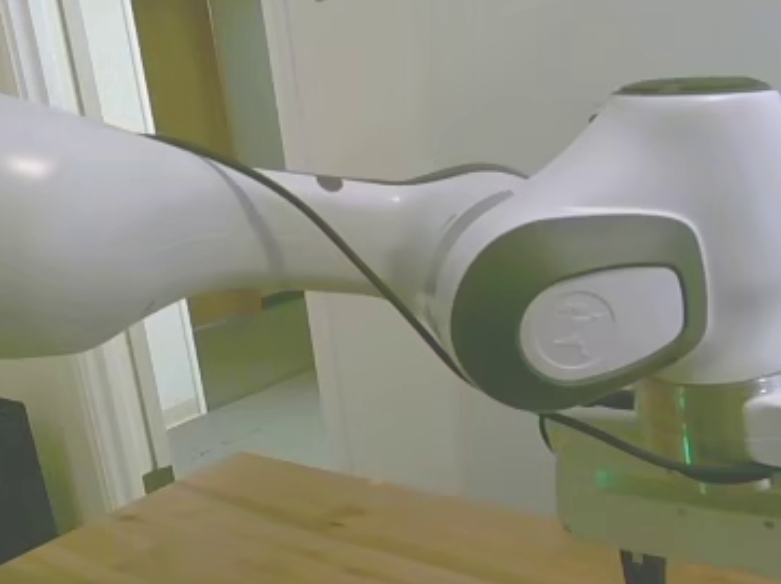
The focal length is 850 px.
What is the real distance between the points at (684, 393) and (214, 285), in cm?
23.4
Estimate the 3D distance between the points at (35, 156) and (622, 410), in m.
0.320
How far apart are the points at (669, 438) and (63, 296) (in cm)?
28.2
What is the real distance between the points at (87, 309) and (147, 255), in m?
0.036
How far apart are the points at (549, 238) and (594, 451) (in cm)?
17.0
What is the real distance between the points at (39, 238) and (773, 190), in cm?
29.2
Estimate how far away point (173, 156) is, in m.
0.384
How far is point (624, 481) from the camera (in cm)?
46.8
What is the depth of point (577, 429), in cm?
47.3
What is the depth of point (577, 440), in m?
0.473
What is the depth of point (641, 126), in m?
0.351
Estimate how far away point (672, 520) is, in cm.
45.7
